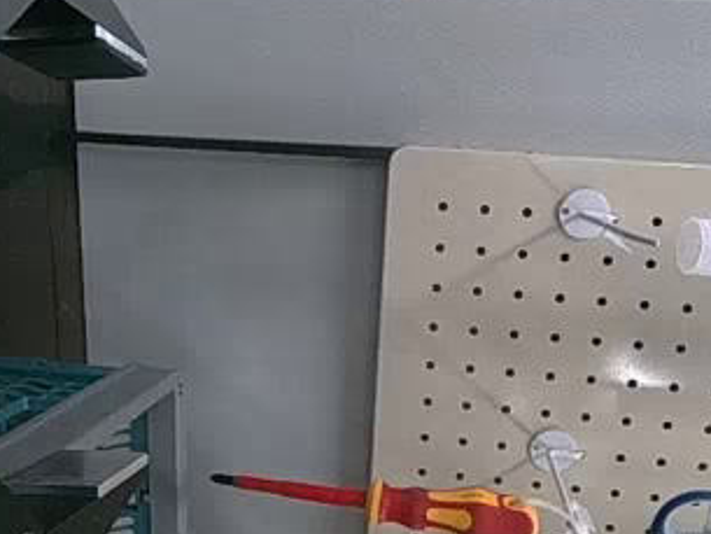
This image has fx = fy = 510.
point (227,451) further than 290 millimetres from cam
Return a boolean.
True

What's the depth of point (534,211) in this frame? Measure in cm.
It's 34.5 centimetres away.

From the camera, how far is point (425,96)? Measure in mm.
It's about 367 millimetres away.

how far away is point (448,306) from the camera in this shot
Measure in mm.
Roughly 361 millimetres from the viewpoint.

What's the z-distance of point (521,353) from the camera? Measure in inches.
Looks like 14.0 inches.

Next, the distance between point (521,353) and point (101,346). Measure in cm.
Roughly 34.9 centimetres in a straight line.

